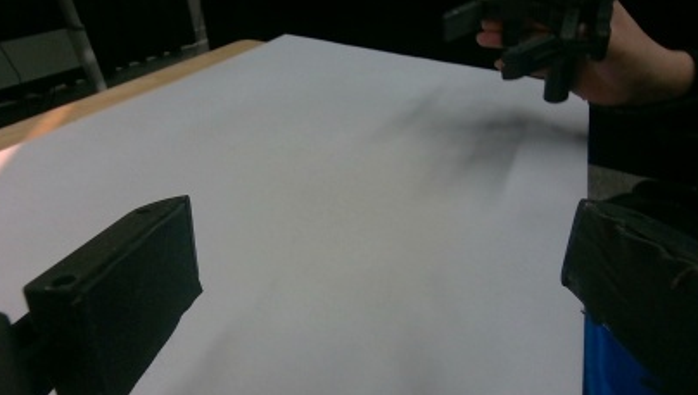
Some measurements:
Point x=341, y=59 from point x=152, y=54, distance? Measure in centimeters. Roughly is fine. about 203 cm
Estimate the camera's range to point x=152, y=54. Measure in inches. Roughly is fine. about 85 in
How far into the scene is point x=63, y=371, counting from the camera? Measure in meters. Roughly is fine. about 0.06 m
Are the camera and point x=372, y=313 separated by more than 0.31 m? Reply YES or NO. NO
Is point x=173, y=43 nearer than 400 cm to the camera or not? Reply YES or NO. YES
